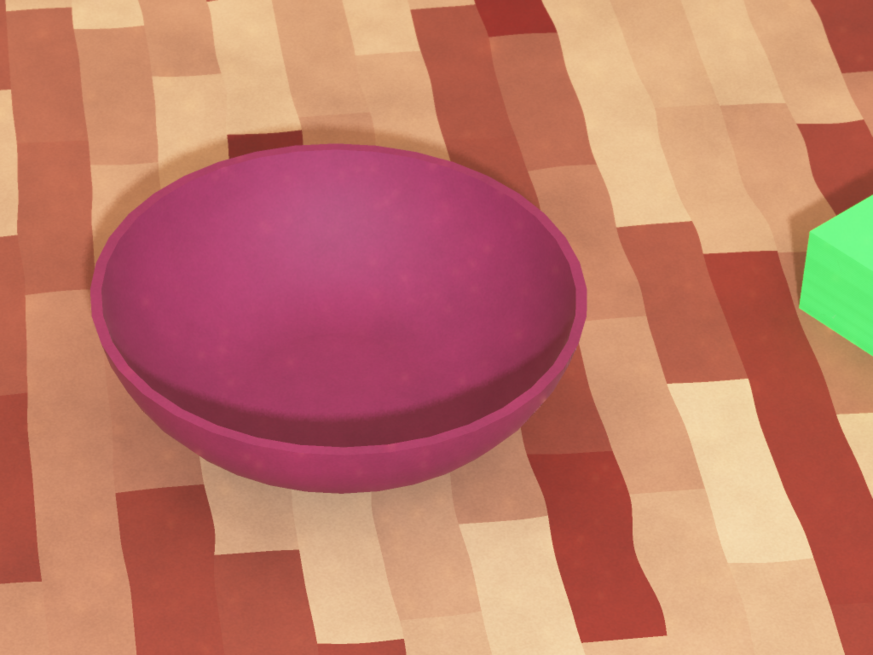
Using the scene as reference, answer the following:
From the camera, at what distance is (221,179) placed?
84.0 centimetres

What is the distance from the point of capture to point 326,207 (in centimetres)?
85.2

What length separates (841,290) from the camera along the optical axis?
0.85 m

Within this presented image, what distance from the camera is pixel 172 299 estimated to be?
0.83m

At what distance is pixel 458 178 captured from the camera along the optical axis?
0.84m

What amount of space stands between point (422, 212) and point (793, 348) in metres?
0.11

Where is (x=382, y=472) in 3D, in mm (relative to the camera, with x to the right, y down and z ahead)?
(-14, 37, 755)

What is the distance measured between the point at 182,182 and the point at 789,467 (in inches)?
7.40

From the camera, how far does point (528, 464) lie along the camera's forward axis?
80.7 cm

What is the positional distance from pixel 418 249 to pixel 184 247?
0.222ft

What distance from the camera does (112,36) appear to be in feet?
3.16

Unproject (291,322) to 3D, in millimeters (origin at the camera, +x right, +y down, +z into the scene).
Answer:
(-41, -1, 844)

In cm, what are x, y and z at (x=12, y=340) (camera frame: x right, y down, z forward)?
(-12.1, 0.4, 84.1)

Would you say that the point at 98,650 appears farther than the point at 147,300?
No

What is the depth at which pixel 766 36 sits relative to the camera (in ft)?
3.20

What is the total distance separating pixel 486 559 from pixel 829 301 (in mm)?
143

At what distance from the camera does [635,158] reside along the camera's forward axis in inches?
36.18

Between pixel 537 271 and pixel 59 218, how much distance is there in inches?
6.09

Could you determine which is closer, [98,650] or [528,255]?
[98,650]
